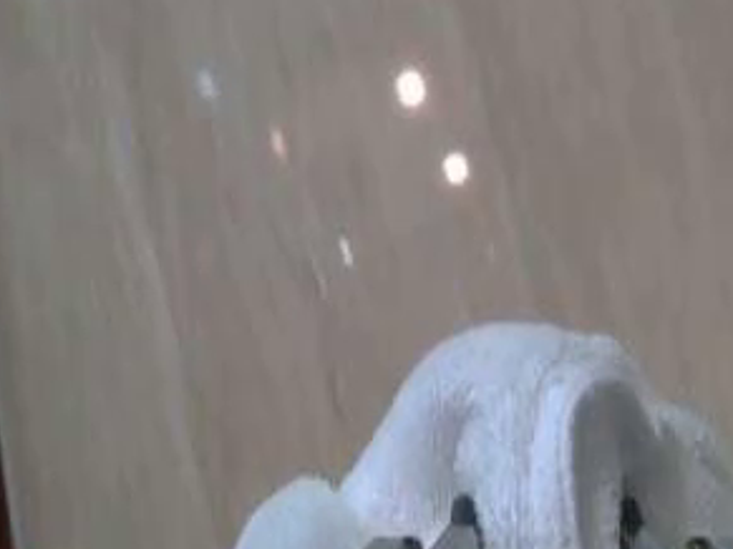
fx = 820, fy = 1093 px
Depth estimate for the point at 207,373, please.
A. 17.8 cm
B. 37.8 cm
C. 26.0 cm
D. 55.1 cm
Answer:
B.
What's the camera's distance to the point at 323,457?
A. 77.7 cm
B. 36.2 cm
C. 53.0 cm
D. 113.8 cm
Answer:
B.
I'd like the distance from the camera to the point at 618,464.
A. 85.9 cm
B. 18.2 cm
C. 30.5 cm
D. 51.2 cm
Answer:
B.
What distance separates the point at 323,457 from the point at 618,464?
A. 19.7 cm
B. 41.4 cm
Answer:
A.
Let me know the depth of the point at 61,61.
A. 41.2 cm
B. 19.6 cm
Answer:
A.
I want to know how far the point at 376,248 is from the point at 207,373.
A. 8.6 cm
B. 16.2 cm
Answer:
A.
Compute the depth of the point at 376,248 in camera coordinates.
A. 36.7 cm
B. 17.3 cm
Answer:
A.
